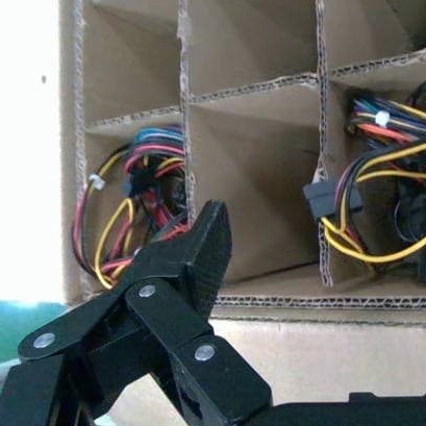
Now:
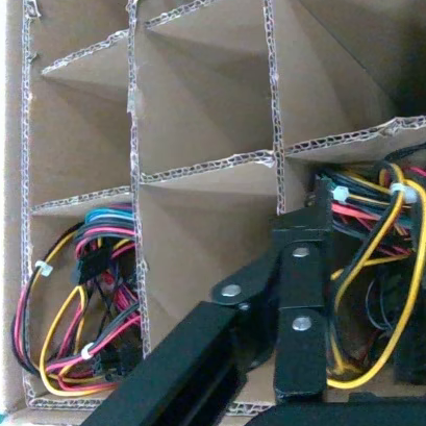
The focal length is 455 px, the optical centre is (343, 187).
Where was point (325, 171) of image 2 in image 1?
[363, 96]
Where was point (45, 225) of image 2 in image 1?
[97, 143]
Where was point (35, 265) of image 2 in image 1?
[90, 178]
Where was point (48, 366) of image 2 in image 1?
[102, 267]
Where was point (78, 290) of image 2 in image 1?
[127, 202]
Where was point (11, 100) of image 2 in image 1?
[65, 25]
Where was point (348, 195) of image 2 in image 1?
[389, 120]
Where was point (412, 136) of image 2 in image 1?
out of view
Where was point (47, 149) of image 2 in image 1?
[97, 73]
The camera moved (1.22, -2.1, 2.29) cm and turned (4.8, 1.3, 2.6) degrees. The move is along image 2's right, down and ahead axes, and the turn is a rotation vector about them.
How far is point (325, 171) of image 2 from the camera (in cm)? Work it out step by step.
Match in image 1: (363, 96)
Lens distortion: small
Without the rotation = (363, 96) rotated by (-4.8, -1.3, -2.6) degrees = (349, 135)
Shift in y = 135 - 171 = -36 px
Pixels from centre = 135 - 187 = -52 px
Depth = (focal length * move down - pixels from centre * move ahead) / shift = (455 * (-2.1) - (-52) * 2.29) / (-36) = (-955.5 - (-119.08)) / (-36) = -836.42 / (-36) = 23.2 cm
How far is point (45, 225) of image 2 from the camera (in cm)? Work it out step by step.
Match in image 1: (97, 143)
Lens distortion: small
Without the rotation = (97, 143) rotated by (-4.8, -1.3, -2.6) degrees = (84, 192)
Shift in x = 84 - 45 = 39 px
Pixels from centre = 84 - 343 = -259 px
Depth = (focal length * move right - pixels from centre * move ahead) / shift = (455 * 1.22 - (-259) * 2.29) / 39 = (555.1 - (-593.11)) / 39 = 1148.21 / 39 = 29.4 cm
